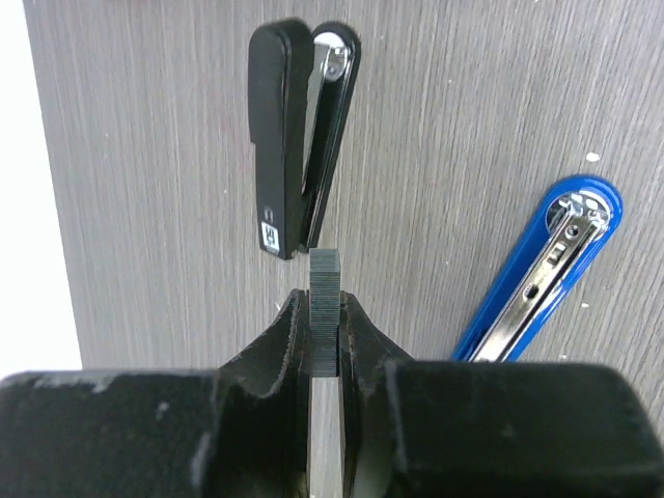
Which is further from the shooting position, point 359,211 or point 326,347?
point 359,211

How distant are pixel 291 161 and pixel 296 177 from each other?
1.4 cm

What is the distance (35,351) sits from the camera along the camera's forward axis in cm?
51.7

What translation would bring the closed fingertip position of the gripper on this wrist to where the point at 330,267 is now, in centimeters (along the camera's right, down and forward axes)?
(0.3, -1.4, -4.6)

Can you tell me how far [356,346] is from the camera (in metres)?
0.092

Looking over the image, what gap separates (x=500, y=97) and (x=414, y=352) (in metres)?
0.171

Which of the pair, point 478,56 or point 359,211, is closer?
point 478,56

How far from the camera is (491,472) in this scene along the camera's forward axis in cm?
3.0

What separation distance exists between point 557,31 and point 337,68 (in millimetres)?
119

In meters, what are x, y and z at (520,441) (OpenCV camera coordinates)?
(0.014, 0.015, 0.031)

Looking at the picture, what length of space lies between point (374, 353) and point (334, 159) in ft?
0.667

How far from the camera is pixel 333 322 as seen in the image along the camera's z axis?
11.0 cm

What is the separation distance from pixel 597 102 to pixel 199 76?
0.876 ft

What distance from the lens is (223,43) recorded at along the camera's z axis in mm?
294

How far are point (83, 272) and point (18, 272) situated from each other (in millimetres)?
78

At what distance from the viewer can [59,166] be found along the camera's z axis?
0.442 meters

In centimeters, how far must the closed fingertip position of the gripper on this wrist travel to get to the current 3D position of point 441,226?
12.9

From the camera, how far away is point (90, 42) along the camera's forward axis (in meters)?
0.364

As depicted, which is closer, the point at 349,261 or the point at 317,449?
the point at 349,261

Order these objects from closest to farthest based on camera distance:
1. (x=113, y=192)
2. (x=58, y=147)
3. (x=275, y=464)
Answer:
(x=275, y=464), (x=113, y=192), (x=58, y=147)

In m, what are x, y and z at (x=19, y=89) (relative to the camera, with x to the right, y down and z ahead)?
(-0.339, -0.174, 0.435)

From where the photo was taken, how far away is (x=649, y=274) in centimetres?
20.5

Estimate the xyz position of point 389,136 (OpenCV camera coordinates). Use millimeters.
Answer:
(35, -71, 253)

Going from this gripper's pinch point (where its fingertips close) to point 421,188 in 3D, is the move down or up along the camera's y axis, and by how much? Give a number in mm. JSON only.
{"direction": "up", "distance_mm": 57}

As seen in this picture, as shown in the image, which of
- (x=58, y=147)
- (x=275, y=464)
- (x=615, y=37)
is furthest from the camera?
(x=58, y=147)

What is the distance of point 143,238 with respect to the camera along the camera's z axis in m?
0.403

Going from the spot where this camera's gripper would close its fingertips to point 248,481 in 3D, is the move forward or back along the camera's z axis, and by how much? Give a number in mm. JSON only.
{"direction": "back", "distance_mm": 110}
